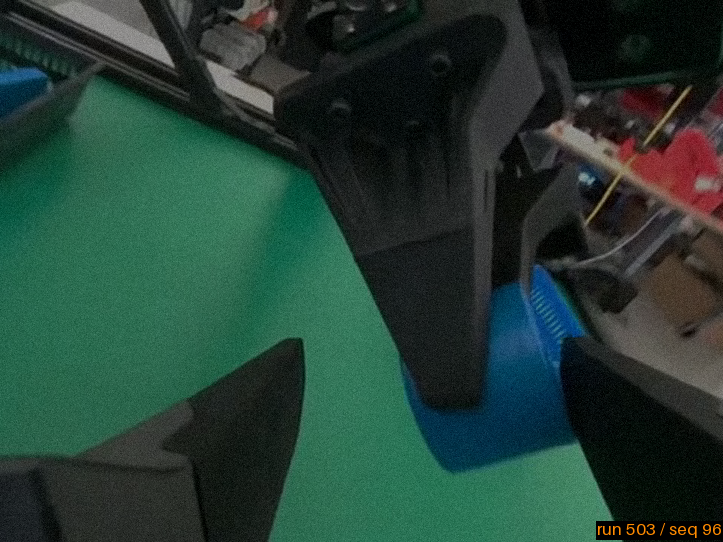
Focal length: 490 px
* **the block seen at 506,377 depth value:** 0.10 meters
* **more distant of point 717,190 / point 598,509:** point 717,190
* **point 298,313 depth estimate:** 0.37 meters
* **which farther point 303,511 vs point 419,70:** point 303,511
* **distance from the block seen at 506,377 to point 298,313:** 0.28 meters
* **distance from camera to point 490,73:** 0.11 meters
